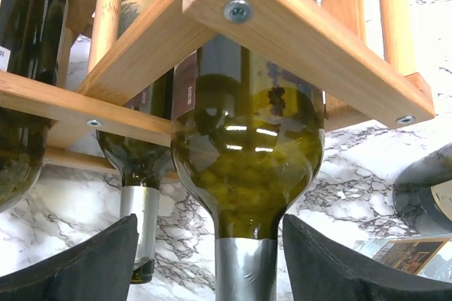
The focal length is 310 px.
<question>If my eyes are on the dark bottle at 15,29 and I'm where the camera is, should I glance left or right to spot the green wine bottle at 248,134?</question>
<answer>right</answer>
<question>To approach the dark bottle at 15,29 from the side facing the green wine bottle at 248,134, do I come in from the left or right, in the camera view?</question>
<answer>right</answer>
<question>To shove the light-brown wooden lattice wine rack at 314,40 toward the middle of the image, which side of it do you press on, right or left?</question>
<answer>right</answer>
